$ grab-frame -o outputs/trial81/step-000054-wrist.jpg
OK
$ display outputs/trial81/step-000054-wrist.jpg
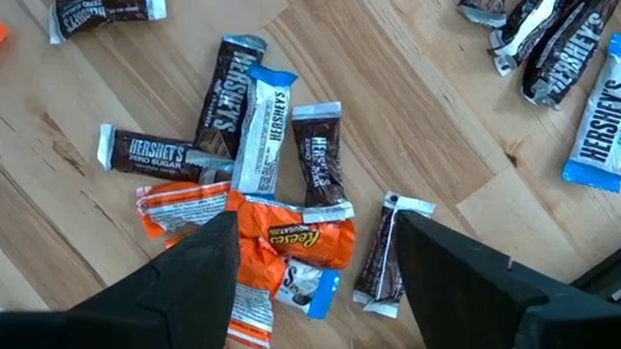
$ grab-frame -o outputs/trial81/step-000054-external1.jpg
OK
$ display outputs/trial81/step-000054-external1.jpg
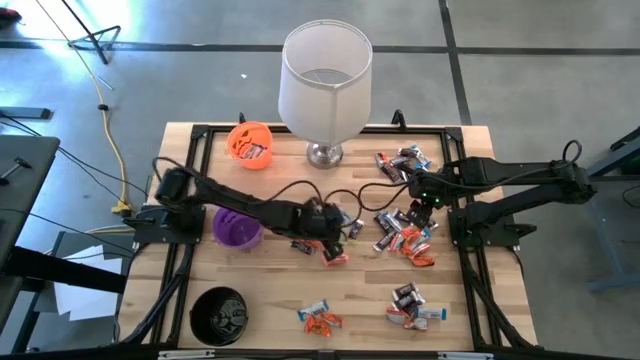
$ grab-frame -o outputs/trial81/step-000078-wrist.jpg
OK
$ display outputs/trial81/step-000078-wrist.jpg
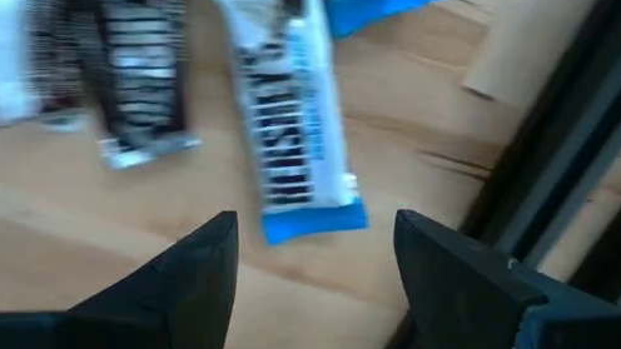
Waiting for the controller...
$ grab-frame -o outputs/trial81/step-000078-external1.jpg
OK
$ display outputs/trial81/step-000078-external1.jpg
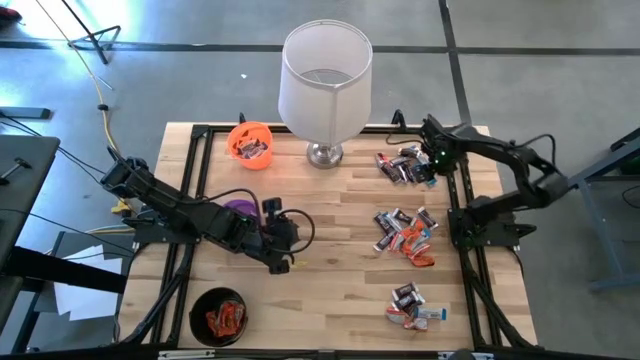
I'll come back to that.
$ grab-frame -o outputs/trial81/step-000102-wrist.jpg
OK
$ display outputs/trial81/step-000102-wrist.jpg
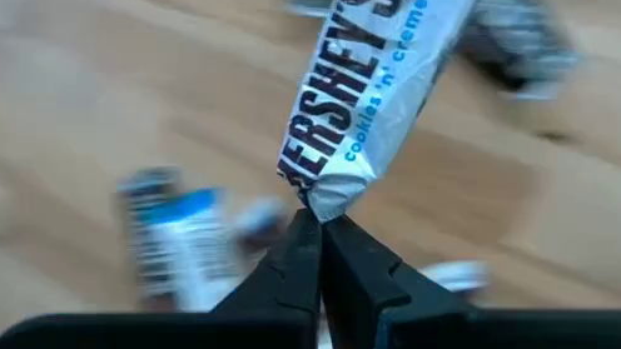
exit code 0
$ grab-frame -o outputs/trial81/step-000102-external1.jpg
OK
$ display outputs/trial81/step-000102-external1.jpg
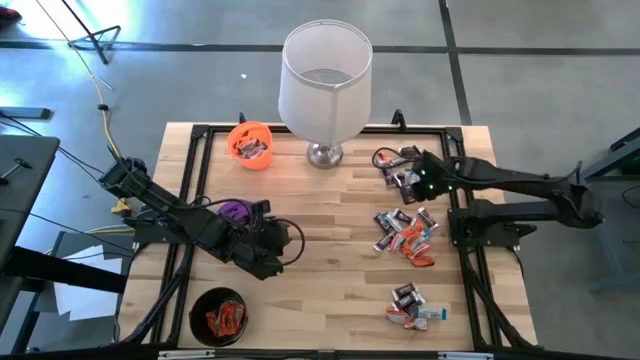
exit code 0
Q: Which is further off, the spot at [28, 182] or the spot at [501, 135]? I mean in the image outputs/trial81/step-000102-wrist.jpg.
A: spot at [28, 182]
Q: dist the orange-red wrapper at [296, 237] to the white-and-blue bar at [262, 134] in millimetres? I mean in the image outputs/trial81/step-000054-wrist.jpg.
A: 67
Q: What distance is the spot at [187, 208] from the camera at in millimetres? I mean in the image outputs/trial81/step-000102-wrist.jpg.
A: 194
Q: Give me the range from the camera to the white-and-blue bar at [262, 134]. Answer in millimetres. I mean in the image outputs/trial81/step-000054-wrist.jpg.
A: 249
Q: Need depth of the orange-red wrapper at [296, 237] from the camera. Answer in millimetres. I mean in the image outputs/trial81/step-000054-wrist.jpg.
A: 256
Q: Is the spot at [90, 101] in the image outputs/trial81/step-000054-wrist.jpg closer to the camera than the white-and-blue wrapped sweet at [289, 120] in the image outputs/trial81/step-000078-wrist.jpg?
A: nope
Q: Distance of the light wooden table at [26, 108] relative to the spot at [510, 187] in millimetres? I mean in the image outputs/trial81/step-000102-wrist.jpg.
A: 257
